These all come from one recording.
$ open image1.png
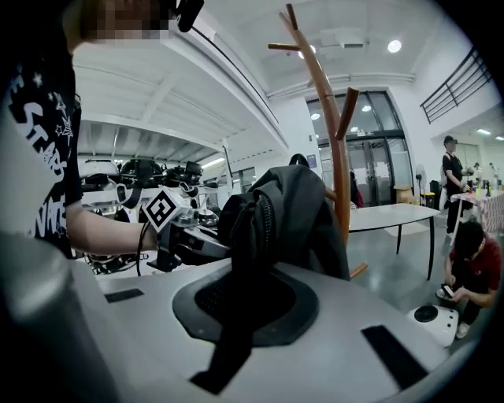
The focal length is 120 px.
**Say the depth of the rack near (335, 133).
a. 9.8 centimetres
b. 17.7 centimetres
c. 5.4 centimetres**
b

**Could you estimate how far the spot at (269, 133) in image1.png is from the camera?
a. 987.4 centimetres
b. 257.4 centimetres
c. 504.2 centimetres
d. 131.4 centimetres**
b

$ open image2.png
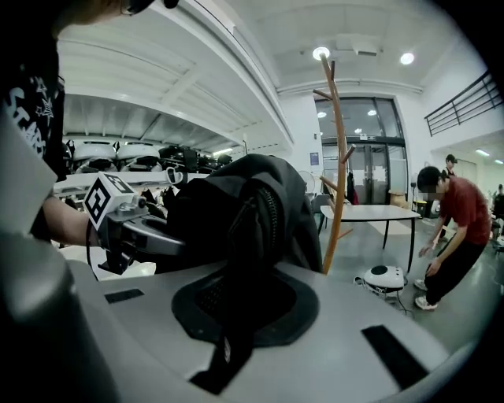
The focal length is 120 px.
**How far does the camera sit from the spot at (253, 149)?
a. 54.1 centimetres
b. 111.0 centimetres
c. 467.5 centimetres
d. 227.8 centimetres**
c

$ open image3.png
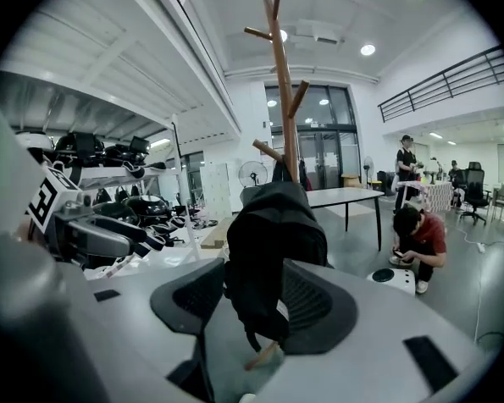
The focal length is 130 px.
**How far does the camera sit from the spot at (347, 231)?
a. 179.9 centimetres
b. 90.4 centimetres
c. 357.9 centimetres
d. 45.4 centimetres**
a

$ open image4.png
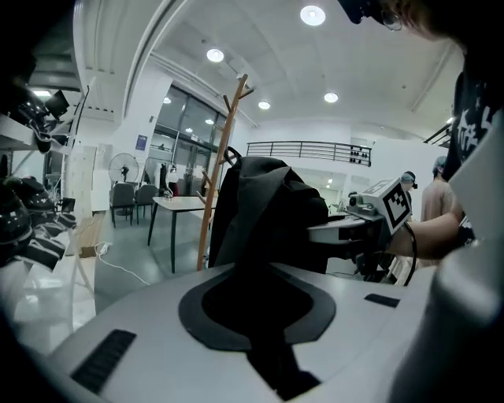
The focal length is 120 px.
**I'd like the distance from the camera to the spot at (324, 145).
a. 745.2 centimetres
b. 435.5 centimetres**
b

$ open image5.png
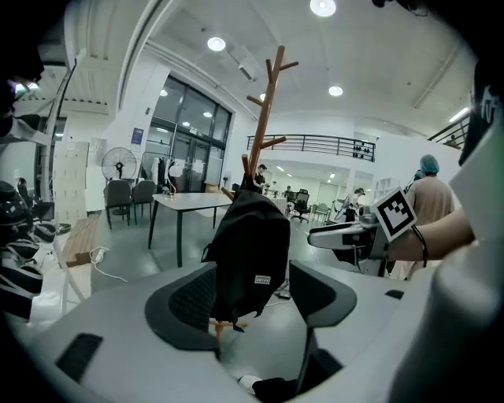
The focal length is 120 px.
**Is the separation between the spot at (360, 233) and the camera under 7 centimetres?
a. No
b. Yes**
a

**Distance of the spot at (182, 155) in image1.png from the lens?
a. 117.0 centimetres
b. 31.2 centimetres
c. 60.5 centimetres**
a

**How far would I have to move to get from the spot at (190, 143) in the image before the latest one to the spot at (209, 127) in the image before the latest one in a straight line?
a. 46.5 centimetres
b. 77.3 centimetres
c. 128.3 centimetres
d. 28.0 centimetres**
c

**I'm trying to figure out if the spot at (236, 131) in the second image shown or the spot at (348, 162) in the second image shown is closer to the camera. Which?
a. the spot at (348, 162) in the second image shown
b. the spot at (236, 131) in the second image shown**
b

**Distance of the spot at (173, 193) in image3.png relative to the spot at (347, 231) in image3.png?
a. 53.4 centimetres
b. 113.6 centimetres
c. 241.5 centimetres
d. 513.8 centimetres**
d

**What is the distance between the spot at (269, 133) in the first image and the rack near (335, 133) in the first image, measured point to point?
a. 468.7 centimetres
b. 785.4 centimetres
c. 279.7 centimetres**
c

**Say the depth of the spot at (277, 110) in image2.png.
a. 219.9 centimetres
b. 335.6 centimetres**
a

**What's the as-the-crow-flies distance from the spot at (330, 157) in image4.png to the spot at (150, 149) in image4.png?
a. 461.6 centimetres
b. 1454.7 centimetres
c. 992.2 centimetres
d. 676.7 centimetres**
d

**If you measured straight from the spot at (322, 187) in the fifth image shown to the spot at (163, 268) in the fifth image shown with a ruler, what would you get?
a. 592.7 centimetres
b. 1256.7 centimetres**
a

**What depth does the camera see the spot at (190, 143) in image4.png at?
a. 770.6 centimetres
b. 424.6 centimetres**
b

